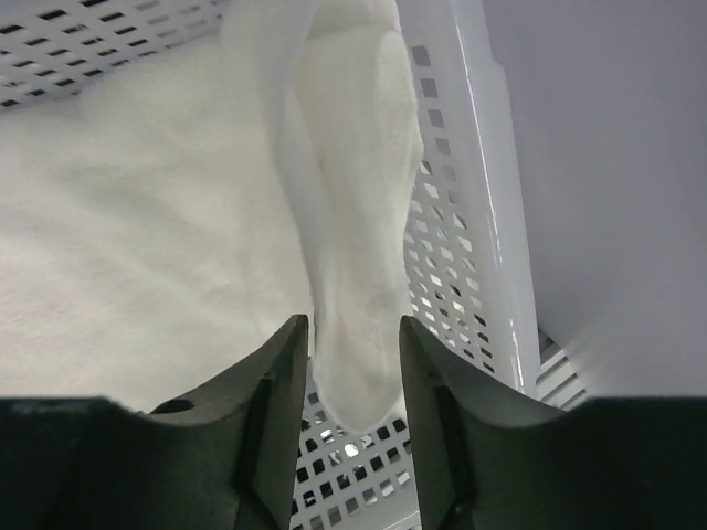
Is the spot at pixel x=559, y=295 farther from the camera than the spot at pixel x=206, y=78? Yes
Is the camera closer to the spot at pixel x=590, y=308 than to the spot at pixel x=22, y=394? No
From the camera, how far is the spot at pixel x=450, y=46? Around 4.8 in
What's the distance from my viewpoint to the spot at pixel x=423, y=385? Around 3.8 in
